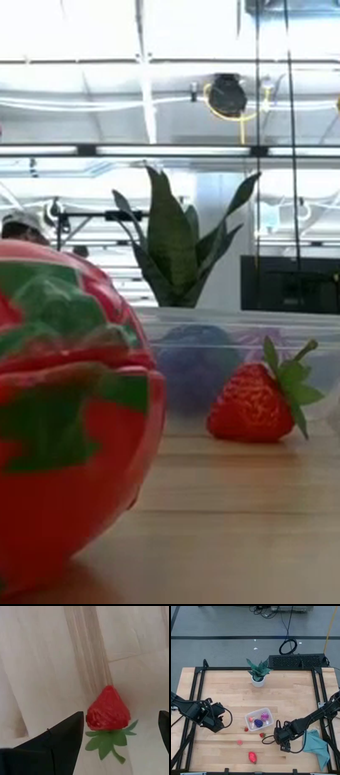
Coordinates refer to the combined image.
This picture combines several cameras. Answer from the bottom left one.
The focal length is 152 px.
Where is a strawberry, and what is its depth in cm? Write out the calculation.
Position in the image: (107, 710)
Edge pixels: (87, 724), (122, 702)
Size in the image = sqrt((122 - 87)^2 + (724 - 702)^2) = 41 px
True size ≈ 2.9 cm
Distance from the camera = focal length * true size / size in the image = 152 * 2.9 / 41 = 10.8 cm
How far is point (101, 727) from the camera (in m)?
0.103
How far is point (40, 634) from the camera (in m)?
0.122
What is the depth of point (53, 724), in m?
0.140
